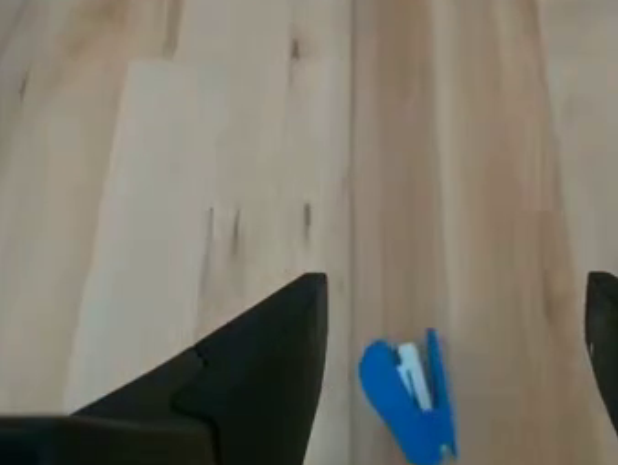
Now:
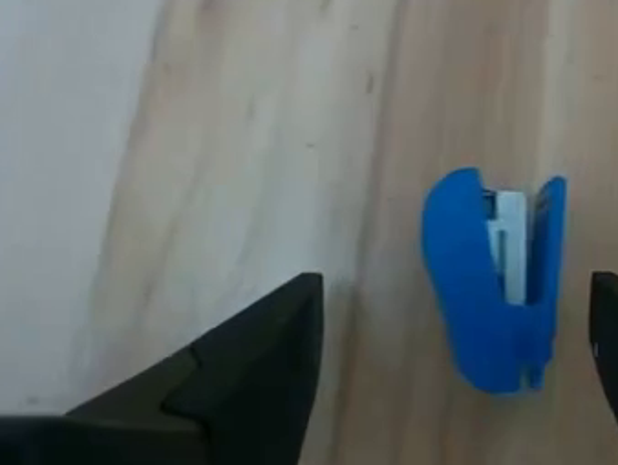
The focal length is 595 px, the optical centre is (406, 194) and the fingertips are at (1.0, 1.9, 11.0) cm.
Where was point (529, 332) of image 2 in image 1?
[439, 425]
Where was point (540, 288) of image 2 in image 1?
[438, 398]
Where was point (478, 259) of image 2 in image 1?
[397, 388]
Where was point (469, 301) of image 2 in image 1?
[399, 413]
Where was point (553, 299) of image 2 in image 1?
[447, 403]
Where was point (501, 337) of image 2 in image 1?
[423, 431]
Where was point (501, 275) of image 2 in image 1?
[414, 395]
